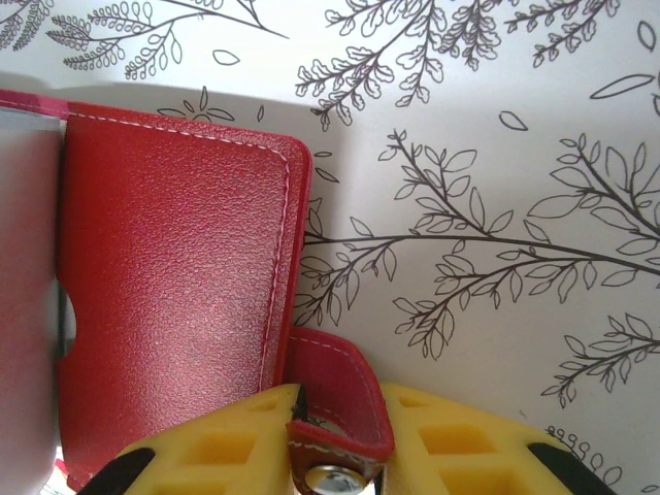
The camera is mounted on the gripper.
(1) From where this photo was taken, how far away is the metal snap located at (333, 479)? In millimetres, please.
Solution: 67 millimeters
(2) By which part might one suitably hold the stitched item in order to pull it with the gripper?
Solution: By its strap.
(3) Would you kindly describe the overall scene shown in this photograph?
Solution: A red, leather-like case with pale stitching lies open on a white surface decorated with dark drawings of leafy branches. Two yellow gripper fingers reach in from the bottom edge, with a red strap bearing a metal snap between them. A translucent sheet is partly visible at the left.
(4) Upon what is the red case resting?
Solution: The red case is resting on a white surface patterned with leafy branches.
